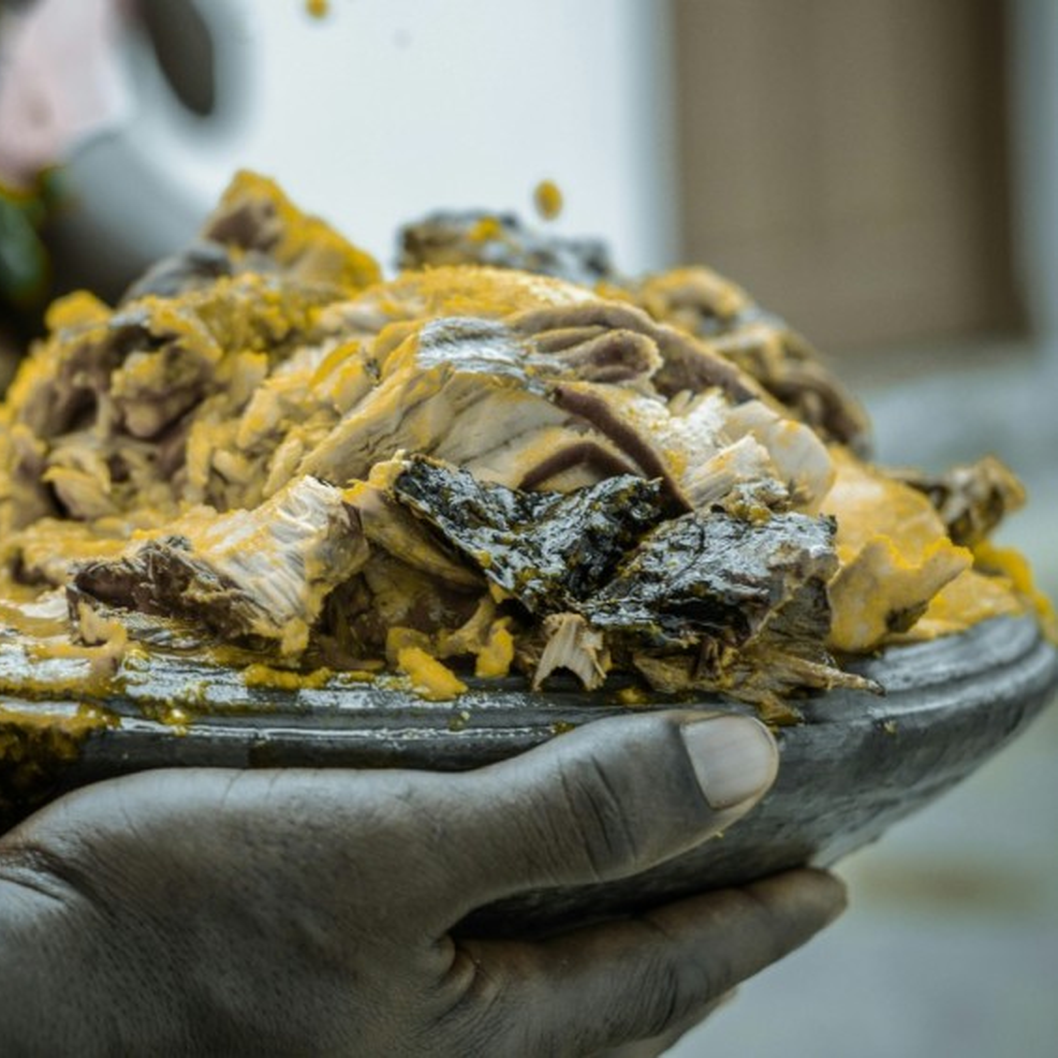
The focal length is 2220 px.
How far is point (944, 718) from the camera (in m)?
0.483
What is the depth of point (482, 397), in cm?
47.7
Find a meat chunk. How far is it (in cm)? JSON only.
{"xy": [242, 568], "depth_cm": 45.5}
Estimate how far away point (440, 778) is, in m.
0.429
